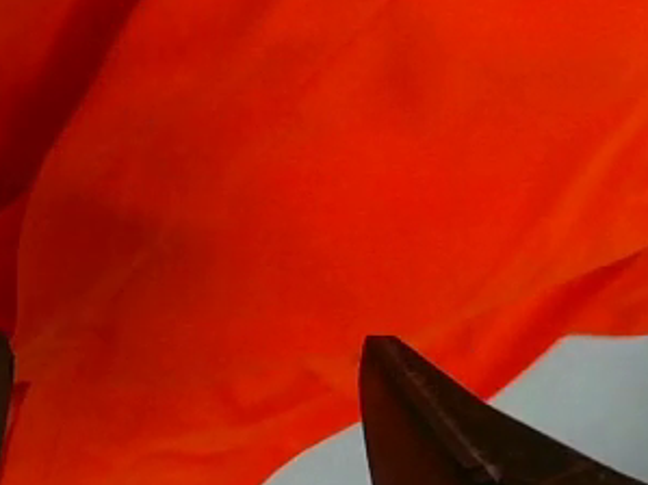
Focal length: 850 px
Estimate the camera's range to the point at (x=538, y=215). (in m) 0.242
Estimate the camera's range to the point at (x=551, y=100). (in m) 0.231
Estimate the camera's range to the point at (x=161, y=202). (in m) 0.198
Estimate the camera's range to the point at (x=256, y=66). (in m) 0.189
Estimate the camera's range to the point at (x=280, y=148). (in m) 0.205
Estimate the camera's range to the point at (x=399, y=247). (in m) 0.228
